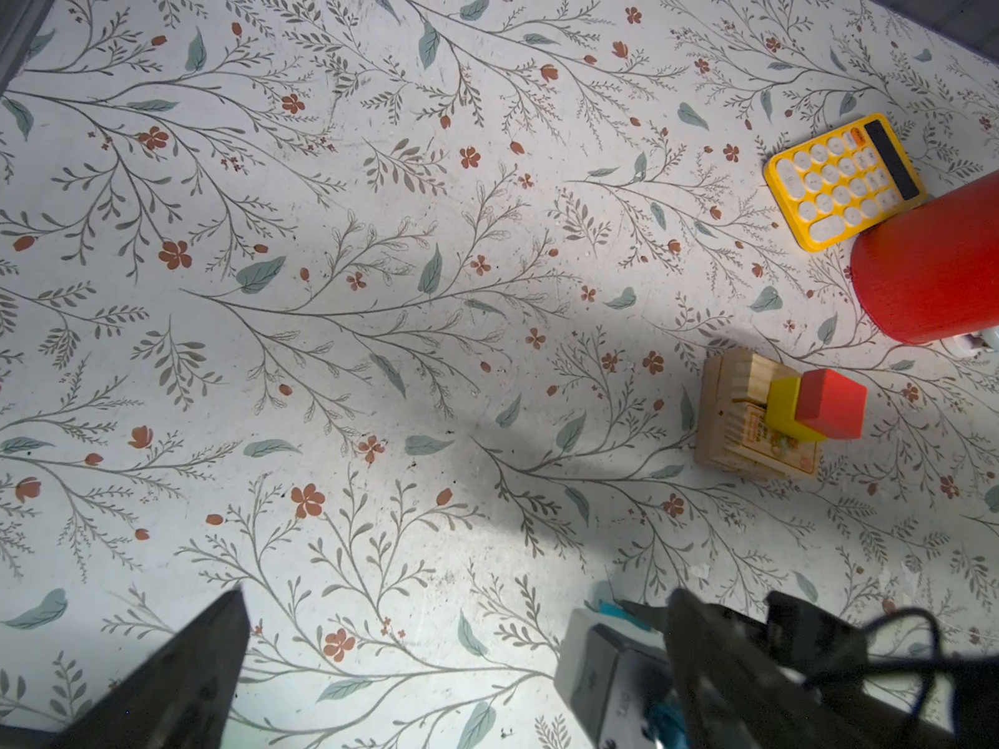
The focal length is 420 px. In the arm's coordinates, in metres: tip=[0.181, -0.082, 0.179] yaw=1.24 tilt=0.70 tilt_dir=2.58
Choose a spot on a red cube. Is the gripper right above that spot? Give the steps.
Red cube: at (831, 407)
Where the gripper would land: (396, 526)
Gap right in the image: about 0.244 m
Gap up in the image: about 0.064 m
Image right, in the arm's axes = (cos(yaw), sin(yaw)) = (cos(1.24), sin(1.24)) = (0.325, 0.946)
Image up, in the arm's axes = (-sin(yaw), cos(yaw)) = (-0.946, 0.325)
Move = gap right * image right + gap up * image up = 0.244 * (0.325, 0.946) + 0.064 * (-0.946, 0.325) = (0.019, 0.252) m
Target = tip + move = (0.181, -0.082) + (0.019, 0.252) = (0.200, 0.170) m
Distance to move = sqrt(0.019^2 + 0.252^2) = 0.253 m
Lined up (within 0.02 m)? 0.253 >= 0.02, so no
